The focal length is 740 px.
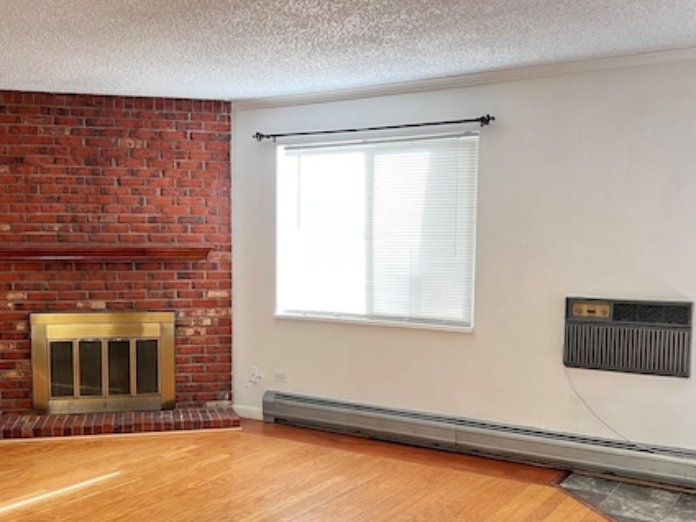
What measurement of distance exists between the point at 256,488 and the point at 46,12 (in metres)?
2.50

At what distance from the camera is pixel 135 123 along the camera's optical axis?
5.24 m

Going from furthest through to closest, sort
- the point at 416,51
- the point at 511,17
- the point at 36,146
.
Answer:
the point at 36,146 → the point at 416,51 → the point at 511,17

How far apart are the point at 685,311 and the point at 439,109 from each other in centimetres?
186

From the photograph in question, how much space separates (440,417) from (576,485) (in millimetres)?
972

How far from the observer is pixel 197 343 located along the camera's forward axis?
17.8 feet

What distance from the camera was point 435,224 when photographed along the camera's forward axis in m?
4.80

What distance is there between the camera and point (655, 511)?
12.0 feet

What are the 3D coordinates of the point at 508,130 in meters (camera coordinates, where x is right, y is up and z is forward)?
(0.94, 0.77, 4.52)

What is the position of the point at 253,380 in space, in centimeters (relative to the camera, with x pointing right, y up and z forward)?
(-70, -88, 545)

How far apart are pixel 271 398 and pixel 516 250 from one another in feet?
6.60

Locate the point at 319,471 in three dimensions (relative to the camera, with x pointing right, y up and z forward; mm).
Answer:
(-164, -1200, 4173)

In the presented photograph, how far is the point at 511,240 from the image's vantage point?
178 inches

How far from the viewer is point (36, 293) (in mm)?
5121

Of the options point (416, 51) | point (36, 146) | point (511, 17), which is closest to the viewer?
point (511, 17)

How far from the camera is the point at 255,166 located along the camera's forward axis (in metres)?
5.40

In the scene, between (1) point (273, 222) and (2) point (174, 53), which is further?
(1) point (273, 222)

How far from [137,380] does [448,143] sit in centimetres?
271

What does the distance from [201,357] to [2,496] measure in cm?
195

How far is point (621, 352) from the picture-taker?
4.14 metres

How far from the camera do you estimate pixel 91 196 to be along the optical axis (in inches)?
204

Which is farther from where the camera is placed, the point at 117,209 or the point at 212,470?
the point at 117,209

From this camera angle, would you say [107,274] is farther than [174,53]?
Yes
